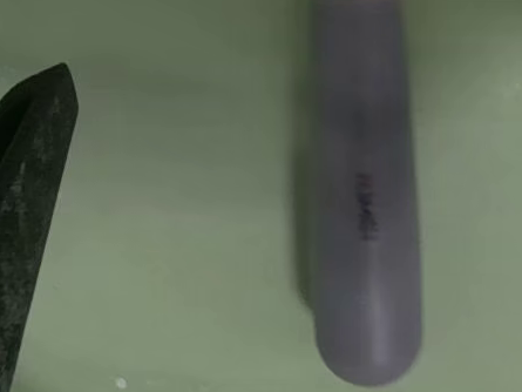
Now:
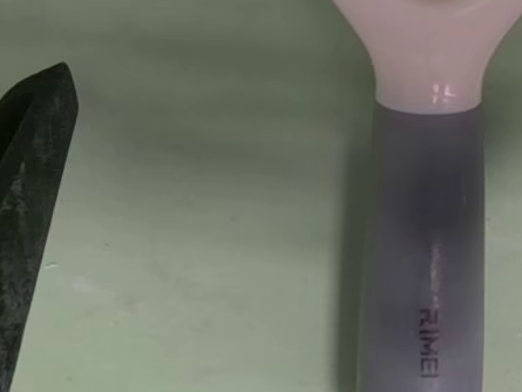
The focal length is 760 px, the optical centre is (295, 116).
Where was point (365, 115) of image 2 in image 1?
[305, 18]
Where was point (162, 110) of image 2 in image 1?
[130, 23]
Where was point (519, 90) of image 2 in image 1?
out of view
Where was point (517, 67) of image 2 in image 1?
out of view
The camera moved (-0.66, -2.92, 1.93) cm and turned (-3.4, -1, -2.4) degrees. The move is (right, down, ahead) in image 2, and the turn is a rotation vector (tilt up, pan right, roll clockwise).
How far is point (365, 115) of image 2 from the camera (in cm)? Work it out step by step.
Same point in image 1: (305, 18)
Lens distortion: small
Without the rotation = (305, 18) rotated by (3.4, 1, 2.4) degrees = (324, -28)
Disparity in y = -28 - 115 = -143 px
Pixels from centre = -28 - 116 = -144 px
Depth = (focal length × move down - pixels from centre × move ahead) / disparity = (760 × (-2.92) - (-144) × 1.93) / (-143) = (-2219.2 - (-277.92)) / (-143) = -1941.28 / (-143) = 13.6 cm
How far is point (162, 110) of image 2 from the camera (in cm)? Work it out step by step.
Same point in image 1: (130, 23)
Lens distortion: small
Without the rotation = (130, 23) rotated by (3.4, 1, 2.4) degrees = (147, -29)
Disparity in y = -29 - 110 = -139 px
Pixels from centre = -29 - 116 = -145 px
Depth = (focal length × move down - pixels from centre × move ahead) / disparity = (760 × (-2.92) - (-145) × 1.93) / (-139) = (-2219.2 - (-279.85)) / (-139) = -1939.35 / (-139) = 14.0 cm
